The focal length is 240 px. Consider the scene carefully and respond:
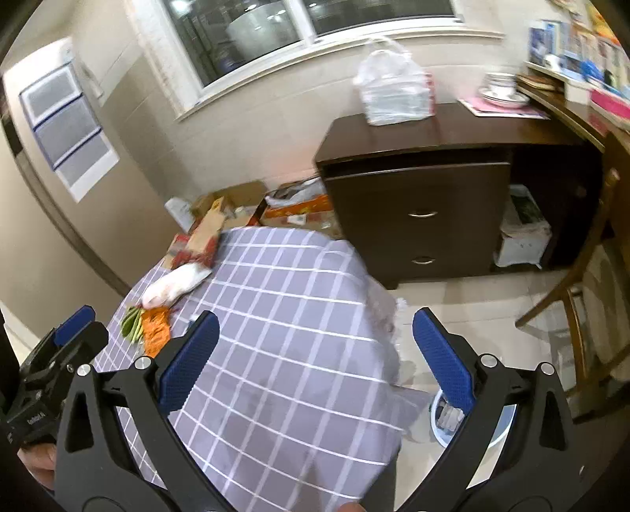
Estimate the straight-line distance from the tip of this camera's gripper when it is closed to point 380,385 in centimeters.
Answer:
11.6

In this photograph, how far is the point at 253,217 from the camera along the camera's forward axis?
1203mm

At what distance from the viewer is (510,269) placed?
81.5 cm

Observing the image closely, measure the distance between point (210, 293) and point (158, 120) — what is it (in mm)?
1364

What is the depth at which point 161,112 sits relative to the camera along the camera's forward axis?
1.049m

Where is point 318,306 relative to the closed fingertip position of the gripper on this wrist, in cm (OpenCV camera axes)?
(0.1, 3.2, 13.4)

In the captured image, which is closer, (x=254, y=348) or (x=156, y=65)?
(x=254, y=348)

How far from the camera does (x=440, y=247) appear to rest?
78.8 cm

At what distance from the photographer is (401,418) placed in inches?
6.92

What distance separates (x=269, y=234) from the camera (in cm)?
38.5

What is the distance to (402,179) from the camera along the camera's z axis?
2.050ft

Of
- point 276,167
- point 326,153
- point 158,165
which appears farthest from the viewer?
point 158,165

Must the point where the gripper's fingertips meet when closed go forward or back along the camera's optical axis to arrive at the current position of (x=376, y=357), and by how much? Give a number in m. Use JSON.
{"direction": "forward", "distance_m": 0.074}

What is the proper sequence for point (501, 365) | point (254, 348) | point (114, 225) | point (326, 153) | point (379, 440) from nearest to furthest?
point (501, 365) → point (379, 440) → point (254, 348) → point (326, 153) → point (114, 225)

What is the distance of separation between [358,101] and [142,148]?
144.5cm

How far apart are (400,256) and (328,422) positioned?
0.777 metres

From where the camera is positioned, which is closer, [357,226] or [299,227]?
[357,226]

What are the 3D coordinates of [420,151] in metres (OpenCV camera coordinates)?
(0.285, -0.252, 0.589)

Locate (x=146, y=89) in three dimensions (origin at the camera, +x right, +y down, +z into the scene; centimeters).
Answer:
(-98.6, -89.2, 93.1)

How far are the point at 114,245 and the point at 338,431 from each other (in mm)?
1086

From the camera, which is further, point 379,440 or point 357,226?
point 357,226

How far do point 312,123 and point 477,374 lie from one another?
43.29 inches

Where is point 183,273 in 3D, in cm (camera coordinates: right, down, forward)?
(-20.9, 4.7, 33.9)

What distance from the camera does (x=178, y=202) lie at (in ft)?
4.673

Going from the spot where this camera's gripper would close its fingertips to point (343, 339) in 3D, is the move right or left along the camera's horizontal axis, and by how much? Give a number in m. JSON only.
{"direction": "right", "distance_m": 0.025}

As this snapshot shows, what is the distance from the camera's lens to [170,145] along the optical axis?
1.220 metres

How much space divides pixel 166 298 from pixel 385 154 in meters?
0.597
